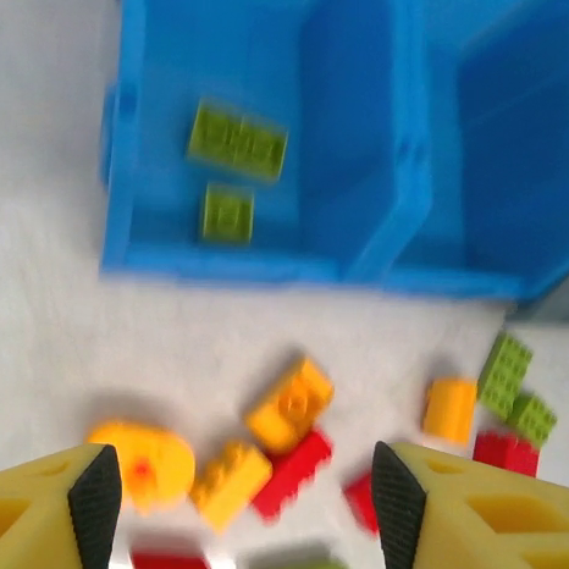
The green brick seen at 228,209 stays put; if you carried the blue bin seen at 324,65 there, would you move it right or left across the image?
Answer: left
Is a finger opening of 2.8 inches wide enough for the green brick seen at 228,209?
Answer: yes
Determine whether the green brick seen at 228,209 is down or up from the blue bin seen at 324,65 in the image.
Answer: down
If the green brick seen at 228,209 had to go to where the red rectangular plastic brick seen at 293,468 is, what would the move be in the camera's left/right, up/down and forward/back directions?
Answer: 1.6 inches to the right, 6.4 inches down, 0.5 inches back
